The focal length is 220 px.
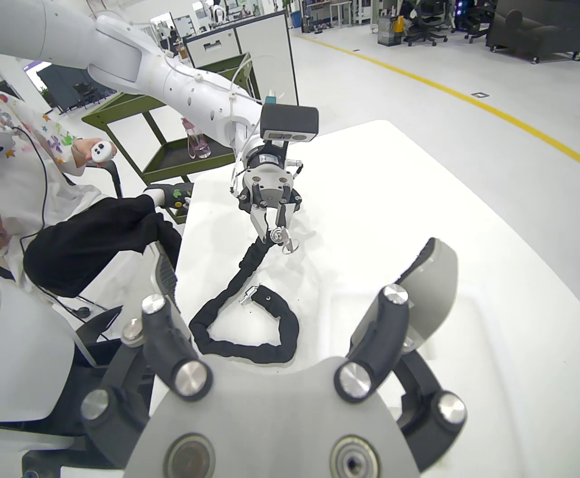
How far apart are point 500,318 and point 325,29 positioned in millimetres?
6208

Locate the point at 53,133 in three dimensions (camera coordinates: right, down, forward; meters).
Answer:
(-0.774, -0.314, 0.667)

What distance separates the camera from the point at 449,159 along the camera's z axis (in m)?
1.274

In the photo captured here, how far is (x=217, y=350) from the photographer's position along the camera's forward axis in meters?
0.303

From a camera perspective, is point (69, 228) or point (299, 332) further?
point (69, 228)

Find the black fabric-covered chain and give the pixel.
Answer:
(253, 351)

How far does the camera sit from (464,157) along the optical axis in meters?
1.253

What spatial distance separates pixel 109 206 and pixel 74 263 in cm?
20.3

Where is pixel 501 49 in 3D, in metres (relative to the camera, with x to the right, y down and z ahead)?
(2.330, -1.905, 2.012)

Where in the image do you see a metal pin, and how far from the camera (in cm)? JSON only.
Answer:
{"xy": [248, 295], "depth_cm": 36.2}

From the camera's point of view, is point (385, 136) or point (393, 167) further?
point (385, 136)

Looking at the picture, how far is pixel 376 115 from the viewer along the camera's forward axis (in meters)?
1.795

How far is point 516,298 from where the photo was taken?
0.867 ft

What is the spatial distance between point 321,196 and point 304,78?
308.2 cm

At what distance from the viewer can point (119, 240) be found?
1.793 feet

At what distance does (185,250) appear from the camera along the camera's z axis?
0.478 metres

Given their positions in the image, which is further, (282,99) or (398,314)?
(282,99)

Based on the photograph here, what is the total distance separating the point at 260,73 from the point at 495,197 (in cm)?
170.6

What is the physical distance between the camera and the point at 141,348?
0.074 meters

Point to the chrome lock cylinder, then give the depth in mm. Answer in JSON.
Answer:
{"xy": [274, 235], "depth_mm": 267}
